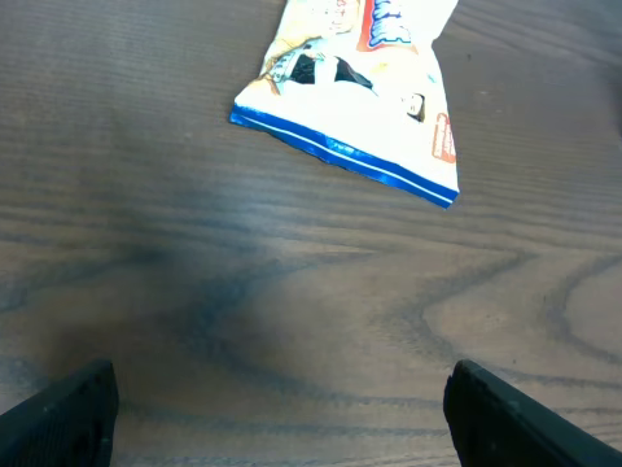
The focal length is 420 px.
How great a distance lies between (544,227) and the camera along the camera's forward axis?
28.4 centimetres

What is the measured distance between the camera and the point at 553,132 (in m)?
0.328

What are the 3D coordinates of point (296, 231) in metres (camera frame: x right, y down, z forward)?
(-0.008, -0.001, 0.219)

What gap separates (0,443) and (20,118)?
18.3cm

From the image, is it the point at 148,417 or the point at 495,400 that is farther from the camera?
the point at 148,417

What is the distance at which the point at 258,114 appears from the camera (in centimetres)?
22.2

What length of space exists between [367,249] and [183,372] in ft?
0.369

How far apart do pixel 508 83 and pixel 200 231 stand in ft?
0.886

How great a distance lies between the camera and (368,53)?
0.786ft

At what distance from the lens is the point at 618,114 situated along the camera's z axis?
368mm

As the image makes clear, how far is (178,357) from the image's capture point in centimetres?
17.5

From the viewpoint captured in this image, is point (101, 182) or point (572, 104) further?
point (572, 104)

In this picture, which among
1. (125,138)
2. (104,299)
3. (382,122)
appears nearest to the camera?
(104,299)

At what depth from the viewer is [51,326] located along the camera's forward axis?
0.162m

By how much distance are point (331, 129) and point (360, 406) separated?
14.0cm

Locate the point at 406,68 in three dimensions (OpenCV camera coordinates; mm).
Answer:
(54, -94, 243)

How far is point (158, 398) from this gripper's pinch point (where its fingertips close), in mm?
96

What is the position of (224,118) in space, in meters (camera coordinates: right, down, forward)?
(-0.048, -0.063, 0.230)

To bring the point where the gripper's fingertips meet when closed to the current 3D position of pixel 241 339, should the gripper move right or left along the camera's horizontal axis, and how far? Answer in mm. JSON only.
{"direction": "left", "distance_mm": 23}

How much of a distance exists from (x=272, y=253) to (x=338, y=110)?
8.4cm

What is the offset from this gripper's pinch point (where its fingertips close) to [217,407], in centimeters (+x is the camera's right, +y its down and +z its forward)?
(-3.1, 3.9, 7.9)

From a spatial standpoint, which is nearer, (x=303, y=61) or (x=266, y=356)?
(x=266, y=356)

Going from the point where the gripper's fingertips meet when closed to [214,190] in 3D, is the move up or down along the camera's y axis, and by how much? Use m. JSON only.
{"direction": "up", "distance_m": 0.056}

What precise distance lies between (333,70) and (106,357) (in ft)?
0.585

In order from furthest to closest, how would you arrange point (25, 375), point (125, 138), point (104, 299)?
point (125, 138)
point (104, 299)
point (25, 375)

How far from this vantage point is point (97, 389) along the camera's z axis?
8.8 cm

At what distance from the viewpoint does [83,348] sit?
0.164 metres
